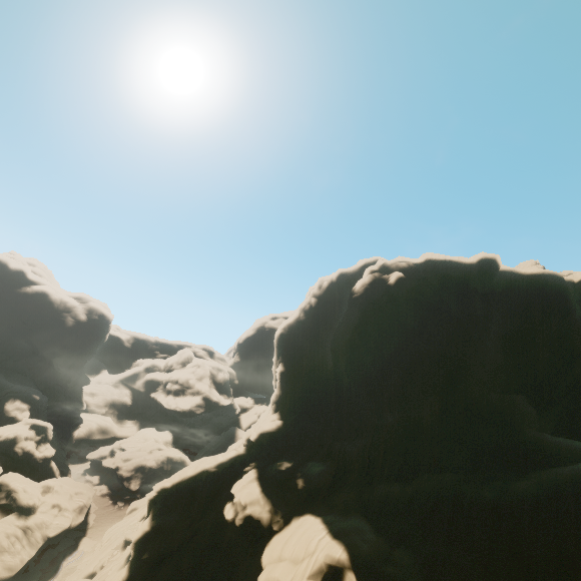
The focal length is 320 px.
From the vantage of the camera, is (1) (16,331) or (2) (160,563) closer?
(2) (160,563)

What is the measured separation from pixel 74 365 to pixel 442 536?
79.5 meters

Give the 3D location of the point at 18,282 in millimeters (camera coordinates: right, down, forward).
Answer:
(-61356, -1462, 71819)

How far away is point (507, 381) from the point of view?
30.8 m

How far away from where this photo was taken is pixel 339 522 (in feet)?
77.6

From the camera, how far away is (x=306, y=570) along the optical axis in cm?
2037

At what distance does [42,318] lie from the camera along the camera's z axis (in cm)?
7230

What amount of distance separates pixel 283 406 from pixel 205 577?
15129 mm

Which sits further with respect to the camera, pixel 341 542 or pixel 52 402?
pixel 52 402

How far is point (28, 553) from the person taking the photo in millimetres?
35151

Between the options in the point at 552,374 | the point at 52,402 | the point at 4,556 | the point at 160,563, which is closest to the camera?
the point at 160,563

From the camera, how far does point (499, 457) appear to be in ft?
88.9

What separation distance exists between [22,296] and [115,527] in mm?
55331

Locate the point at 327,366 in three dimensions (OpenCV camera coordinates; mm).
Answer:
(3893, 8067, 33571)

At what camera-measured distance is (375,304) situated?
30.0 meters

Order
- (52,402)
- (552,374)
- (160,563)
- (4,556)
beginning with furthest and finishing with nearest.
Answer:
(52,402) → (4,556) → (552,374) → (160,563)

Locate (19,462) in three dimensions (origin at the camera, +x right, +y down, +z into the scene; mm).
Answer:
(-39369, 25148, 45601)

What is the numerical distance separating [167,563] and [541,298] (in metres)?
42.2

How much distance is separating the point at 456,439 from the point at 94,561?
41.4 metres

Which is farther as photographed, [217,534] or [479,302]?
[479,302]

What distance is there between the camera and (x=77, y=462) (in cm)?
6648

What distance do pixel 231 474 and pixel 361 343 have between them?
17712 millimetres

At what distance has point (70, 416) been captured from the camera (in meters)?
63.3
